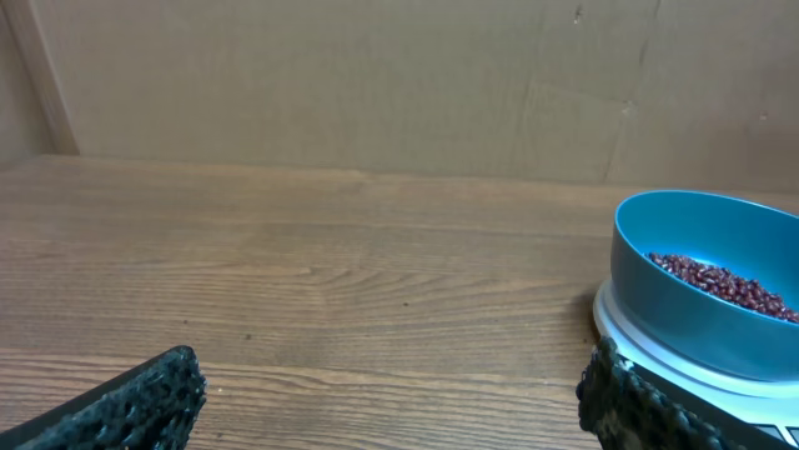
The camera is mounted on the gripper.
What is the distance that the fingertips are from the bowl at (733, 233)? Approx. 37.9 cm
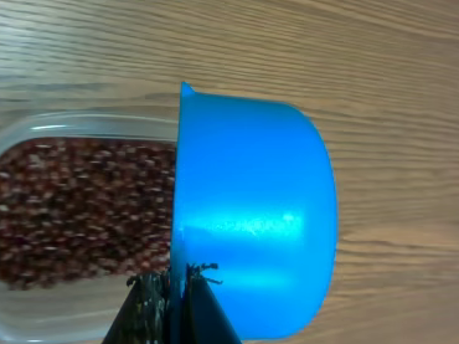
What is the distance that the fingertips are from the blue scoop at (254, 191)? Approx. 3.0 cm
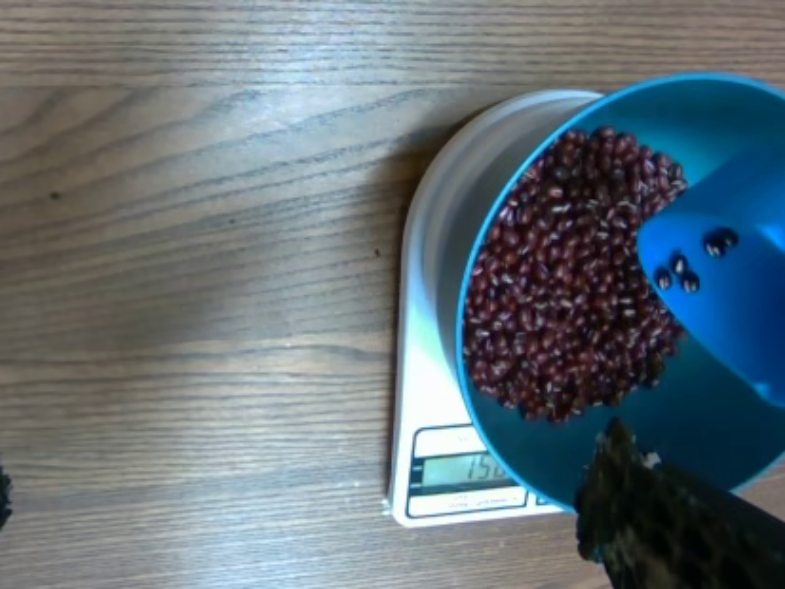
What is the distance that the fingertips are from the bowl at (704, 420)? Approx. 24.8 cm
